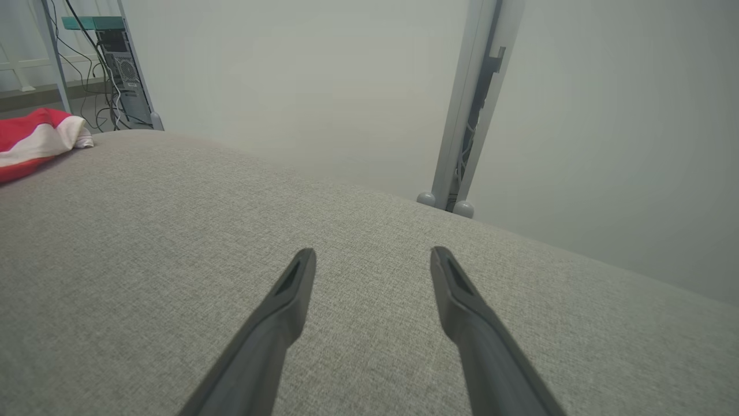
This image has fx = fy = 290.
[request] In this picture, how far from the camera is the grey post at (461, 99)?
[reply] approximately 47 cm
[request] The surface at (298, 296) is how far from the grey post at (461, 99)?
[reply] approximately 49 cm
[request] How much distance separates the camera from the surface at (624, 237)?
[reply] approximately 45 cm
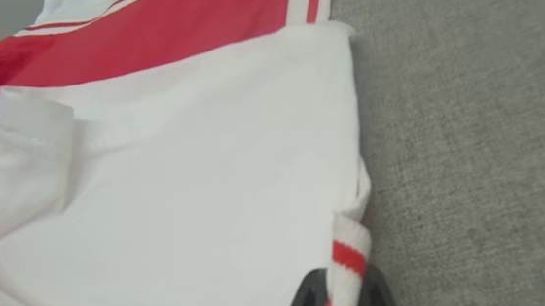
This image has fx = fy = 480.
[request] In this picture, how far from the camera is the surface at (344, 178)?
[reply] approximately 11 cm
[request] The surface at (12, 199) is how far from the surface at (64, 75)?
[reply] approximately 8 cm
[request] How much distance separates the camera from the surface at (64, 75)?
[reply] approximately 22 cm
